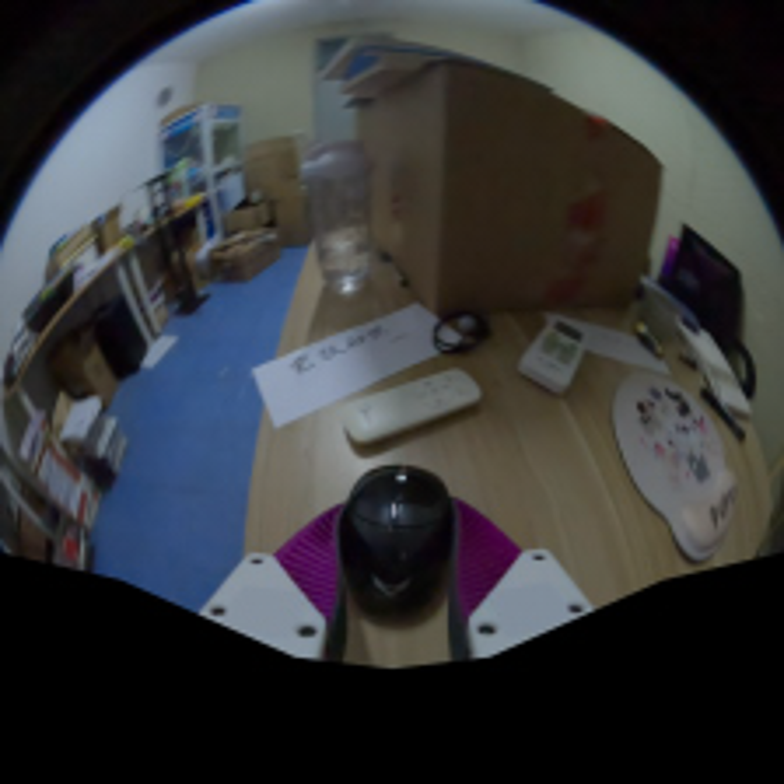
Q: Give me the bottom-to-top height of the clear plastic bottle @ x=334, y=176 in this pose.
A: approximately 0.203 m
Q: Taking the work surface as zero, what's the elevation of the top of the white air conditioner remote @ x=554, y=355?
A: approximately 0.018 m
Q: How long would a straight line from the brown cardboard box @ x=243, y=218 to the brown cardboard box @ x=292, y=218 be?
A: approximately 0.477 m
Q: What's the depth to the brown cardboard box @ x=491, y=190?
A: approximately 0.249 m
